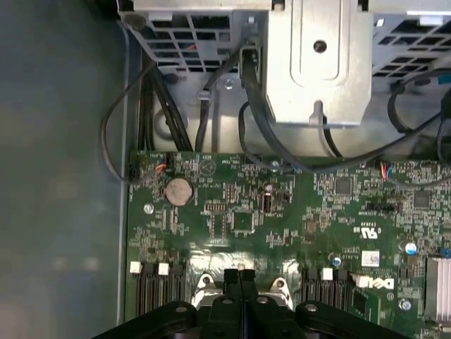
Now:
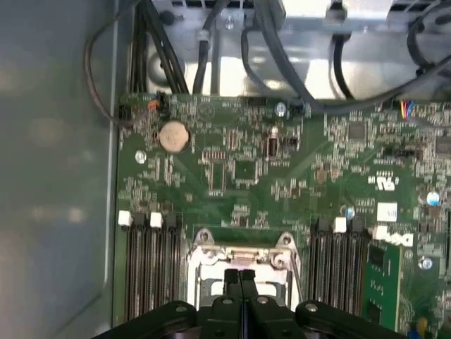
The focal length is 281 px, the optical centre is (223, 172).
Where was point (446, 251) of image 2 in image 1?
[424, 294]
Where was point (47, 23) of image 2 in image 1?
[72, 118]
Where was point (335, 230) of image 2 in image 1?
[323, 278]
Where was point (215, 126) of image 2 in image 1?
[215, 181]
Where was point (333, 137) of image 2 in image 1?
[322, 191]
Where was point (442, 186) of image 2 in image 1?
[419, 235]
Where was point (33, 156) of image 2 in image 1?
[62, 235]
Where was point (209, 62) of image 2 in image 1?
[210, 119]
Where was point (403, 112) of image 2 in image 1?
[383, 174]
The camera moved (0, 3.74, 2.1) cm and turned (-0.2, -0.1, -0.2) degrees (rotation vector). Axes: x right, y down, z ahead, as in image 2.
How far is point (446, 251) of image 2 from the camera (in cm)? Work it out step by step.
In image 1: (424, 294)
Lens distortion: small
Without the rotation = (424, 294) rotated by (0.2, 0.1, 0.2) degrees = (424, 294)
Parallax in y = 294 - 251 = 43 px
Pixels from centre = 294 - 172 = 122 px
Depth = (focal length * move down - pixels from centre * move ahead) / parallax = (281 * 3.74 - 122 * 2.1) / 43 = (1050.94 - 256.2) / 43 = 794.74 / 43 = 18.5 cm
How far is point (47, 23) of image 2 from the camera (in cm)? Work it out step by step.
In image 1: (72, 118)
Lens distortion: small
Without the rotation = (72, 118) rotated by (0.2, 0.1, 0.2) degrees = (73, 117)
Parallax in y = 117 - 23 = 94 px
Pixels from centre = 117 - 172 = -55 px
Depth = (focal length * move down - pixels from centre * move ahead) / parallax = (281 * 3.74 - (-55) * 2.1) / 94 = (1050.94 - (-115.5)) / 94 = 1166.44 / 94 = 12.4 cm
